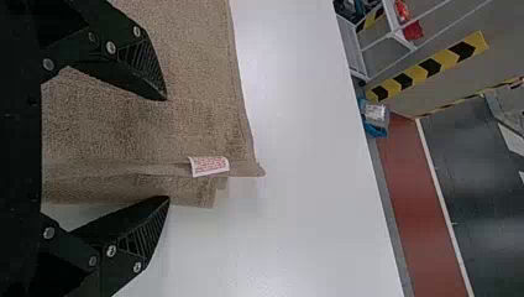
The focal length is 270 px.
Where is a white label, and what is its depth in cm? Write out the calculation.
Pixel: (209, 165)
Opposite edges: (190, 167), (229, 167)
Size in the image = 229 - 190 = 39 px
True size ≈ 3.2 cm
Distance = focal length · true size / size in the image = 270 · 3.2 / 39 = 22.2 cm
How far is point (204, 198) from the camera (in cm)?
21.4
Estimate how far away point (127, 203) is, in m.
0.186
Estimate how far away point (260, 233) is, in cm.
23.5
